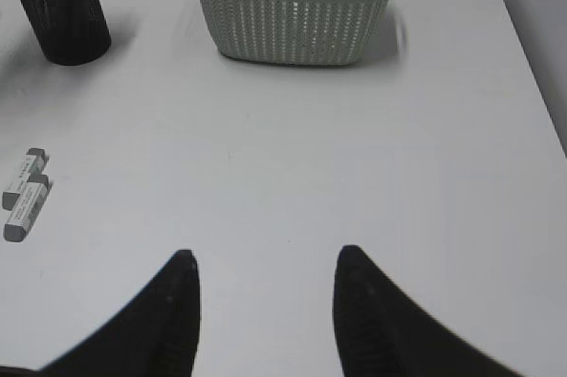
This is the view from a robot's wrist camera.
(1) Distance between end-effector fingertips and the basket near (275, 19)? Report lengths in centimeters. Leave out the unit.
Solution: 41.3
